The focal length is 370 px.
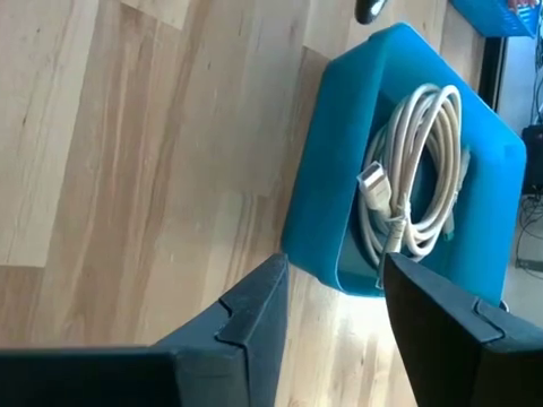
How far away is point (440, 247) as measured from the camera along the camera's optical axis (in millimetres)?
402

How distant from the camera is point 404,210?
254mm

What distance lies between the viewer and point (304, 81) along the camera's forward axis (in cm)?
28.1

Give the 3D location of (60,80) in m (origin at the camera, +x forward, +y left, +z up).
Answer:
(0.192, 0.105, 0.061)

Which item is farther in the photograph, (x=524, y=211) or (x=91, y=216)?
(x=524, y=211)

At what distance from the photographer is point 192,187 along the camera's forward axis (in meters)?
0.236

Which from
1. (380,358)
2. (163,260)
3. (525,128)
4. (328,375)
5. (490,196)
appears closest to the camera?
(163,260)

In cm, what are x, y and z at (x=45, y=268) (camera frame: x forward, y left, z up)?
(19.5, 11.4, -3.3)

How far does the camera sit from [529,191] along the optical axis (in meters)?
2.370

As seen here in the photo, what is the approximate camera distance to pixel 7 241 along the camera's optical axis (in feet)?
0.609

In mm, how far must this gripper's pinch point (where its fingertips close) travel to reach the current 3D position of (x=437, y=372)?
42

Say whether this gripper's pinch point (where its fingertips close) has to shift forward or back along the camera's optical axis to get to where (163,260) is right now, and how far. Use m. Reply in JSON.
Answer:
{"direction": "forward", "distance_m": 0.122}

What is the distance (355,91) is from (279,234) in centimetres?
11.7

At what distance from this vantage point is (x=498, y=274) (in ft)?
1.186

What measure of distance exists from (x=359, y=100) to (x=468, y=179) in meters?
0.245

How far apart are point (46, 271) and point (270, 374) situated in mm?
162

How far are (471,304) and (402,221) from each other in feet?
0.655

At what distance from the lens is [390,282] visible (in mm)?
94

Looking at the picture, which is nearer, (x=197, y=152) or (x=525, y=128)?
(x=197, y=152)

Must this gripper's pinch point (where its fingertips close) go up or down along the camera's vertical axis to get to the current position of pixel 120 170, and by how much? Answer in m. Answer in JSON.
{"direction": "up", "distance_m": 0.037}

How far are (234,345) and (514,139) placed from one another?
1.329 feet

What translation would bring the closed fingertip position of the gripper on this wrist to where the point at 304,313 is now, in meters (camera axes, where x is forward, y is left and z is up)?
(0.188, -0.007, -0.071)

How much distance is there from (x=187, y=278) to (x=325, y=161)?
0.121 m

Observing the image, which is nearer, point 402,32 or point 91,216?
point 91,216

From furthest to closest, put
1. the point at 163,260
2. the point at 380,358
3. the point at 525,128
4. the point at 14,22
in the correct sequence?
the point at 525,128 > the point at 380,358 > the point at 163,260 > the point at 14,22

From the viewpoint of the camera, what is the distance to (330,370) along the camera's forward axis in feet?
1.042

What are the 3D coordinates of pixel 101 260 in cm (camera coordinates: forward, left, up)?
(20.9, 9.3, -3.1)
